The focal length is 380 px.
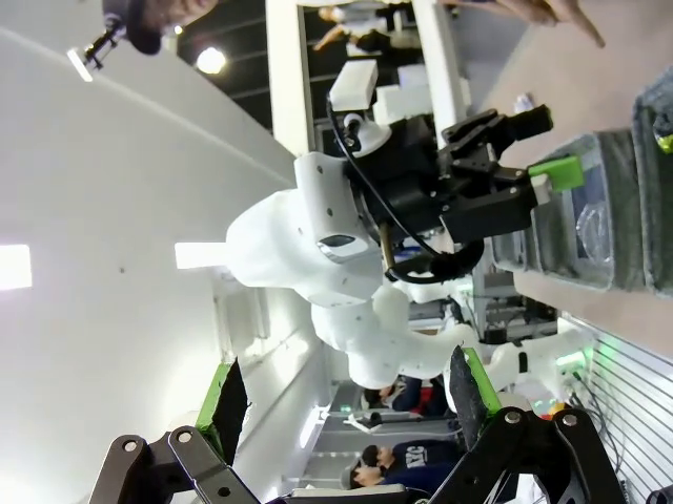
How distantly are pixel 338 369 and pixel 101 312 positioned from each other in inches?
178.92

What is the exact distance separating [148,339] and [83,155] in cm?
112.2

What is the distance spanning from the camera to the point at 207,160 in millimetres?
3022

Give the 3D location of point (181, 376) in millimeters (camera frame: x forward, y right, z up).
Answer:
(2335, -1012, -756)

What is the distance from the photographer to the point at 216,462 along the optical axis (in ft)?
0.31

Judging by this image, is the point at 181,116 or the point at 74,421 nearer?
the point at 74,421

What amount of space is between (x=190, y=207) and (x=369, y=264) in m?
2.62

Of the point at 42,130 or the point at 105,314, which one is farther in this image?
the point at 105,314

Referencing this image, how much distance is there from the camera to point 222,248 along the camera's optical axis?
3133 millimetres

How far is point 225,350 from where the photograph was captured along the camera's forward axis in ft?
9.63

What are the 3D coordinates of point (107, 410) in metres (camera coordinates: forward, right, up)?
(1.631, -1.163, -0.759)

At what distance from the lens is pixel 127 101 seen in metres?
2.01

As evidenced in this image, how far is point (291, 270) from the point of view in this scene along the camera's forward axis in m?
0.37

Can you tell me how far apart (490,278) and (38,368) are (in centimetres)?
255.5

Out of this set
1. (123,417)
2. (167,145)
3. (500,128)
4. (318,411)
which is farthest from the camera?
(318,411)

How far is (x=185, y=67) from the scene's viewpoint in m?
2.67

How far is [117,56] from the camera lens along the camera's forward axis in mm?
1857

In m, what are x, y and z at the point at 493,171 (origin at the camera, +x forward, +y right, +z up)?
(0.247, 0.112, 0.064)

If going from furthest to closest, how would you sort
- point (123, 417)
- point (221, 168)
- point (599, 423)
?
point (221, 168) > point (123, 417) > point (599, 423)

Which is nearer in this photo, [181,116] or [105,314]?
[105,314]

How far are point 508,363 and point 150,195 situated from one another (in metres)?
2.22

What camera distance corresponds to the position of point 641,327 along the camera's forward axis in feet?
1.39

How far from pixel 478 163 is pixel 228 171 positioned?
3421mm
